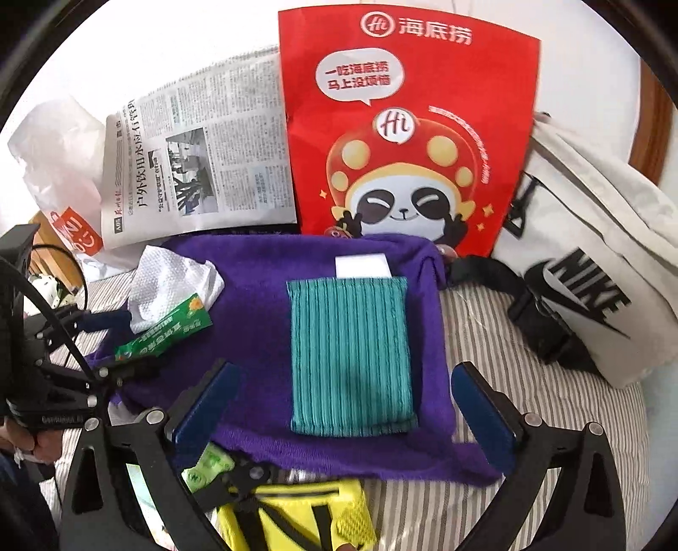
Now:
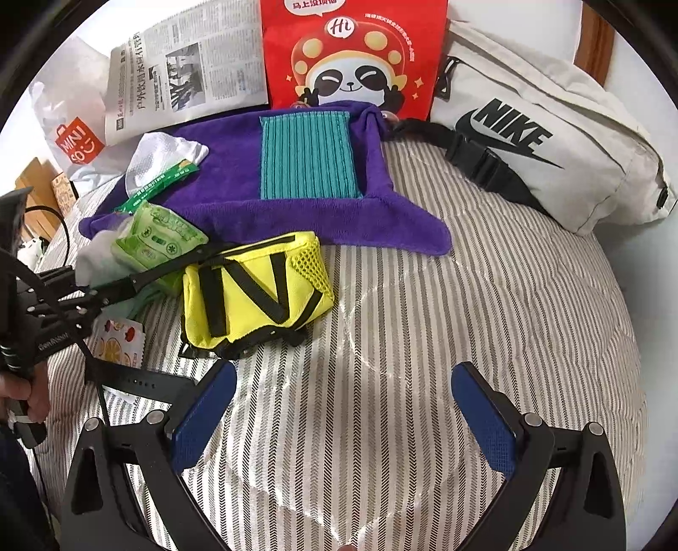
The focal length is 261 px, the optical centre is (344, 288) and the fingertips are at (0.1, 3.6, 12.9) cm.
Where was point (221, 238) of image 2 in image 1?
[250, 458]
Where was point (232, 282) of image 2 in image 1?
[272, 523]
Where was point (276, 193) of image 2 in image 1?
[314, 413]
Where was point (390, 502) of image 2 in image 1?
out of view
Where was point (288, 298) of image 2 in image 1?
[331, 546]
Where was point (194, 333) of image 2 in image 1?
out of view
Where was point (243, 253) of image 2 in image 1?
[281, 497]
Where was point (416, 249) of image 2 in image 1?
[464, 482]
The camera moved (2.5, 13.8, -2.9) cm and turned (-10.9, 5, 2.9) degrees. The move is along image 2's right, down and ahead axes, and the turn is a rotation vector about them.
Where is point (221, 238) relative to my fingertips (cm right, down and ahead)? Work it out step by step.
Same point in image 1: (250, 458)
Lens distortion: too large to triangulate
Depth ≈ 19.9 cm
Right of the camera ≈ -10.3 cm
Down from the camera ≈ -4.2 cm
Offset = (right, down, depth) - fingertips = (-10.3, -4.2, 19.9) - (0.1, 3.6, 12.9) = (-10.4, -7.8, 7.0) cm
Between the fingers? no
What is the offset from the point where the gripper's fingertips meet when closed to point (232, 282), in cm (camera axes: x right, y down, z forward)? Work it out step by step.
Same point in image 1: (272, 523)
Lens distortion: too large to triangulate
Depth ≈ 16.7 cm
Right of the camera ≈ -7.6 cm
Down from the camera ≈ -0.4 cm
Offset = (right, down, depth) - fingertips = (-7.6, -0.4, 16.7) - (0.1, 3.6, 12.9) = (-7.7, -4.0, 3.8) cm
Between the fingers? no
